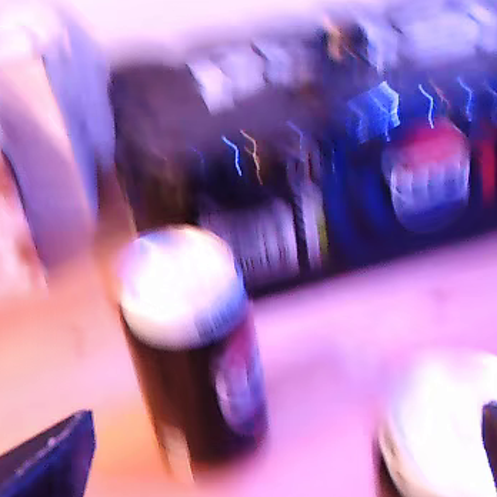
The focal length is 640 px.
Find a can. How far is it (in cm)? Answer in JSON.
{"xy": [183, 299], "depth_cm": 29.2}
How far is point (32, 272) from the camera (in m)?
0.501
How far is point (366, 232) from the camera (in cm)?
44.8
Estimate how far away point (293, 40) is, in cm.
58.1
